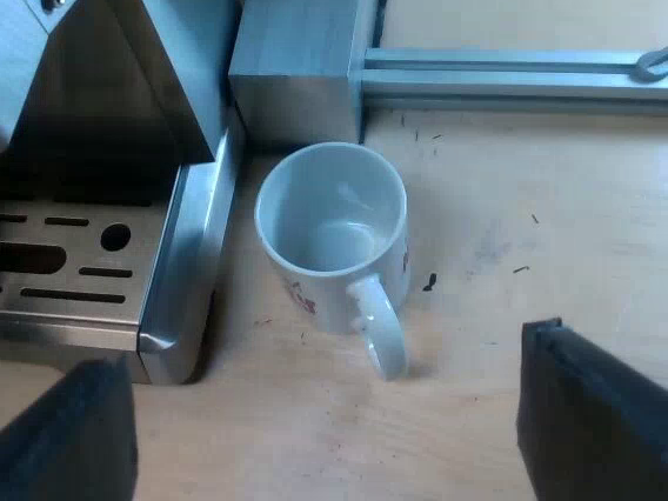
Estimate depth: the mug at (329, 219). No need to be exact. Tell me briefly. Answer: The camera is 18 inches from the mug at (329, 219).
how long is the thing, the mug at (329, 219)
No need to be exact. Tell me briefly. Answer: It comes to about 4 inches.
